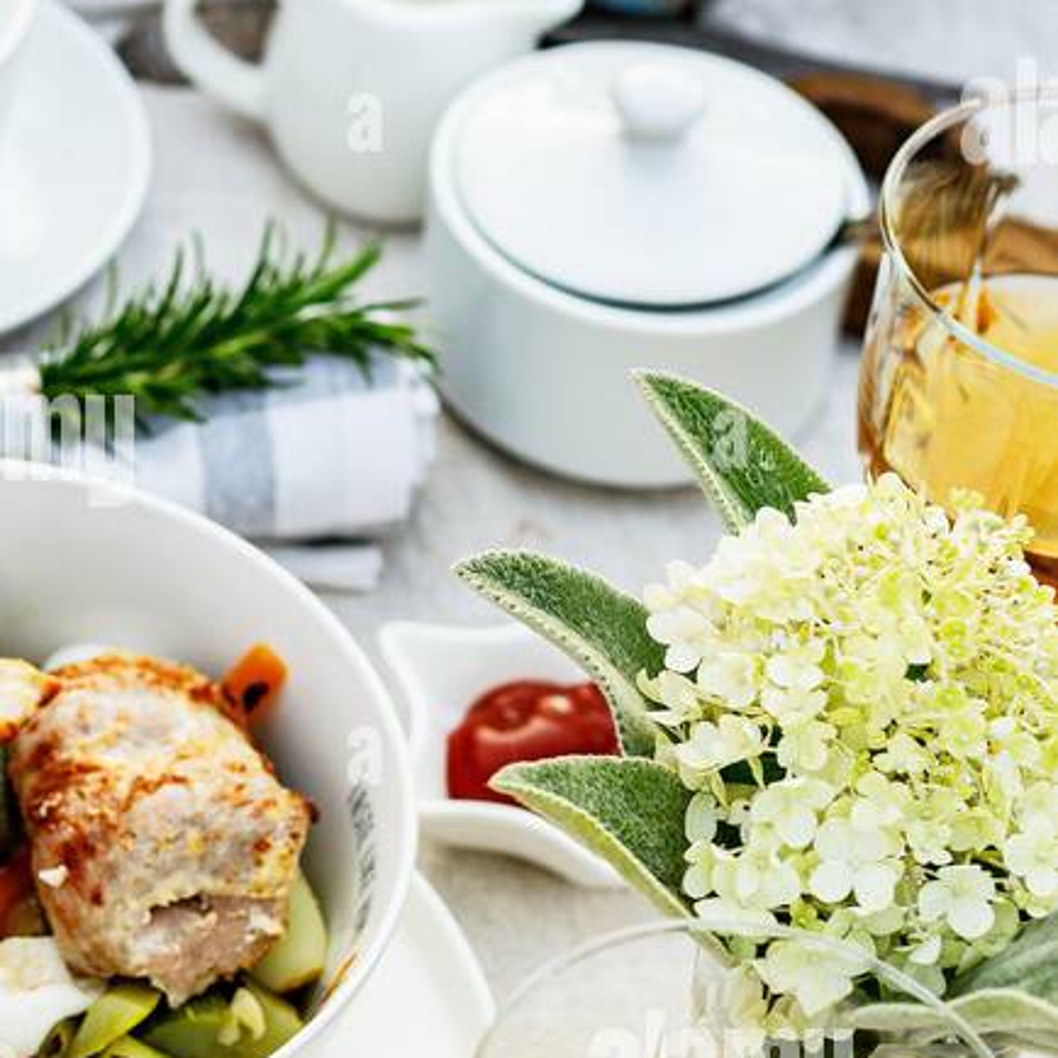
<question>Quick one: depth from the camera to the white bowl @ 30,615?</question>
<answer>100.0 centimetres.</answer>
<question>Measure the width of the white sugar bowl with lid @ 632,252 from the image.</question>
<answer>10.3 centimetres.</answer>
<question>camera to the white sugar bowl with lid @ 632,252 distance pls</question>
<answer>106.3 centimetres.</answer>
